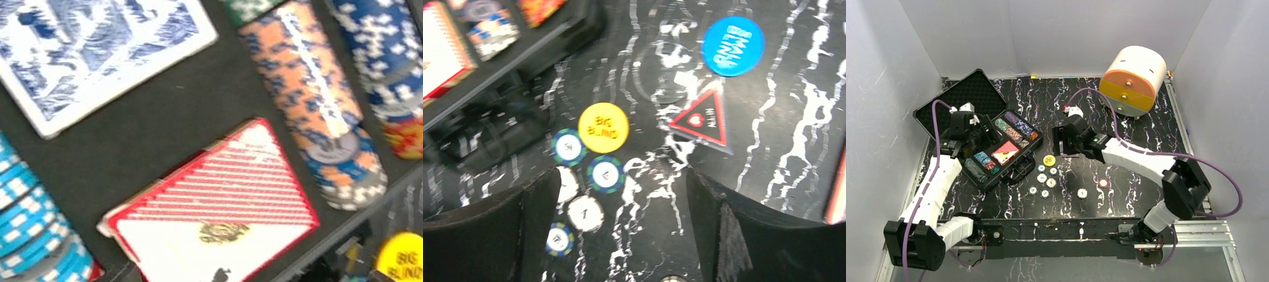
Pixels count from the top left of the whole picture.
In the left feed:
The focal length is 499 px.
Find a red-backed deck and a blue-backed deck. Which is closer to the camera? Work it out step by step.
Red-backed deck: at (220, 209), depth ≈ 23.9 cm
Blue-backed deck: at (79, 25), depth ≈ 20.5 cm
Compare the depths: 20.5 < 23.9
Answer: blue-backed deck
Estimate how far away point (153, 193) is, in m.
0.225
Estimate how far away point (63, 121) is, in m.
0.208
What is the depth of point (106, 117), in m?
0.220
